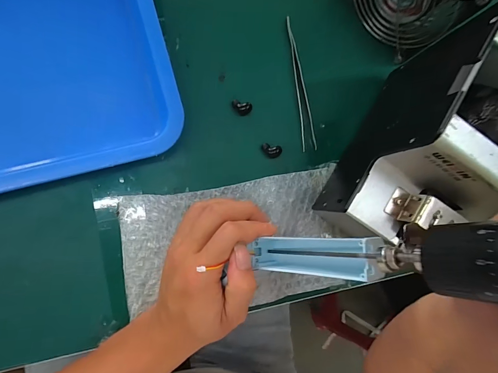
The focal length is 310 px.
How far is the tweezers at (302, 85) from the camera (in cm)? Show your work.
Opposite edges: (287, 16), (305, 151)
Physical size parallel to the image plane ≈ 14.7 cm
Size in the image = √((305 − 287)² + (151 − 16)²) = 136 px
Distance from the camera = focal length × physical size / size in the image = 310 × 14.7 / 136 = 33.5 cm
